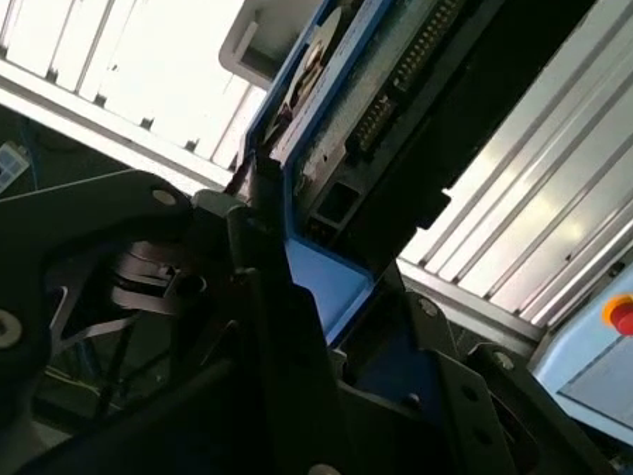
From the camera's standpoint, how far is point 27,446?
2.52 inches

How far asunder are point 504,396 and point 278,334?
0.184 ft

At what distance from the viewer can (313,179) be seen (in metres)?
0.14

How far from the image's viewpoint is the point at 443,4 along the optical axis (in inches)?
4.40

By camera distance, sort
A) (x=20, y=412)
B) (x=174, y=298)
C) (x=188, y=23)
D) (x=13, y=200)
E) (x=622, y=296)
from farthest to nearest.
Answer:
1. (x=622, y=296)
2. (x=188, y=23)
3. (x=174, y=298)
4. (x=13, y=200)
5. (x=20, y=412)

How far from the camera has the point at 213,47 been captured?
425 mm

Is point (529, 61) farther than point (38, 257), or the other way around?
point (529, 61)

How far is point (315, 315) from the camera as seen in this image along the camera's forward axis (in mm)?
93

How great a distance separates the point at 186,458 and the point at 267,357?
0.02 metres

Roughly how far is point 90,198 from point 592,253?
1.769 ft

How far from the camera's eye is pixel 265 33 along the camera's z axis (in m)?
0.41

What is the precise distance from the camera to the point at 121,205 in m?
0.10

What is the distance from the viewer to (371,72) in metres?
0.13

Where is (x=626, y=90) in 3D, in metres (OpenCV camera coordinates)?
(0.248, -0.118, 0.467)

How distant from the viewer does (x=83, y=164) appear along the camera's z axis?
4.316 ft

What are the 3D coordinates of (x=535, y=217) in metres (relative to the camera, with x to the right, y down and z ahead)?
(0.197, -0.018, 0.521)

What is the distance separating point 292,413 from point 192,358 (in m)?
0.03

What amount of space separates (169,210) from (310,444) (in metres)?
0.05

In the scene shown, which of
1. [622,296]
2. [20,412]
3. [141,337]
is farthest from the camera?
[141,337]

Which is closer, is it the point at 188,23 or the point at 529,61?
the point at 529,61

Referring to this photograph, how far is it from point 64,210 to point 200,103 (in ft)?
1.23

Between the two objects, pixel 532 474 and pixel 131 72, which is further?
pixel 131 72

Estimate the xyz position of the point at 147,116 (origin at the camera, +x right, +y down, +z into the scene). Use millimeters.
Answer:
(-138, -99, 450)
